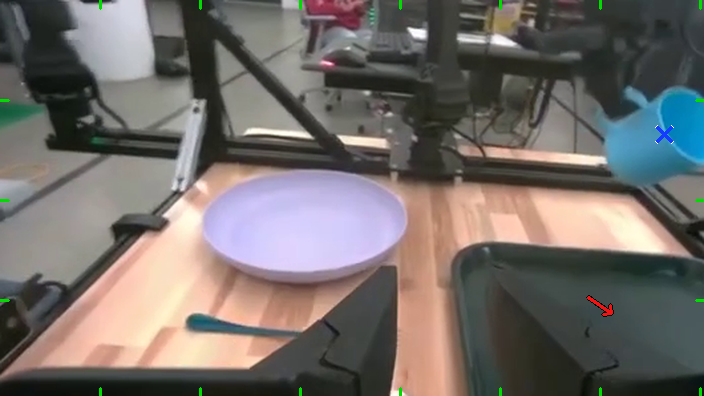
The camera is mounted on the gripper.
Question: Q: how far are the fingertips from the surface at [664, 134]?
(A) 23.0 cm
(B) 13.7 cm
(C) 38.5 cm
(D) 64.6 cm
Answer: (C) 38.5 cm

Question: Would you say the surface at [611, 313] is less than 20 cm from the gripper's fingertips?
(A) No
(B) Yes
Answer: (A) No

